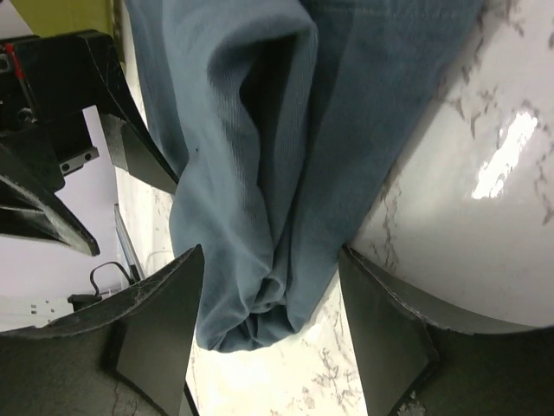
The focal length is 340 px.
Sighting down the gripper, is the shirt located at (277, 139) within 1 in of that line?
no
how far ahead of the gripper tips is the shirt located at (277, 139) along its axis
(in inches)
about 0.8 in
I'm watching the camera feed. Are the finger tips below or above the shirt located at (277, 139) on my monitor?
below
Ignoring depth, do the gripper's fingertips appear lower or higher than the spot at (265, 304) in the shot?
higher
